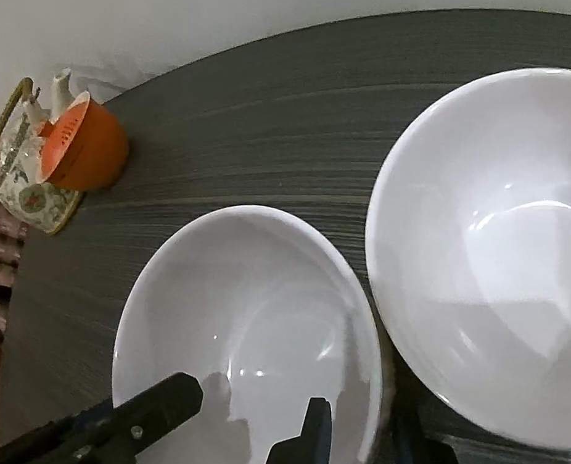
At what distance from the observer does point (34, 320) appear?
35.1 centimetres

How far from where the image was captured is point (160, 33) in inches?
11.99

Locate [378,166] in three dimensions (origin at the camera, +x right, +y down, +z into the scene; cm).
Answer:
(4.5, -3.3, 18.2)

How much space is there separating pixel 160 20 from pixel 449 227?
305 millimetres

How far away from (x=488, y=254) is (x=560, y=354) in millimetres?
46

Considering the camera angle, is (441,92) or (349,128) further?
(349,128)

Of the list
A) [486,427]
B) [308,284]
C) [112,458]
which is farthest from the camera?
[308,284]

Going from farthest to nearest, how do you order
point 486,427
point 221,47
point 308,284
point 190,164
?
point 221,47, point 190,164, point 308,284, point 486,427

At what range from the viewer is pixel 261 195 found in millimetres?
216

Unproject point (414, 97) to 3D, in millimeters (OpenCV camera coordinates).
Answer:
(65, -75, 188)

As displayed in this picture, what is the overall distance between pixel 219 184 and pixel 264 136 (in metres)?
0.04

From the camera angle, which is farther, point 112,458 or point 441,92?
point 441,92

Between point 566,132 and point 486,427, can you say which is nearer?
point 486,427

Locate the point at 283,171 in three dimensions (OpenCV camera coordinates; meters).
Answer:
(-0.002, -0.034, 0.214)

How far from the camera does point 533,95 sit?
9.7cm

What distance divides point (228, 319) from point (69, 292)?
0.24 meters

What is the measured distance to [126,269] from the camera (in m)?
0.27

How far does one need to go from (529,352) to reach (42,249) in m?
0.48

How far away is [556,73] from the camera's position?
3.54 inches

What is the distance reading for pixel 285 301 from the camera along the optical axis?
0.501 ft

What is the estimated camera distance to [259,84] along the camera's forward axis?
0.26 m

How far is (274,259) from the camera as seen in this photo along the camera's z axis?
0.468ft

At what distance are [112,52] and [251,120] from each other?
22.1 cm
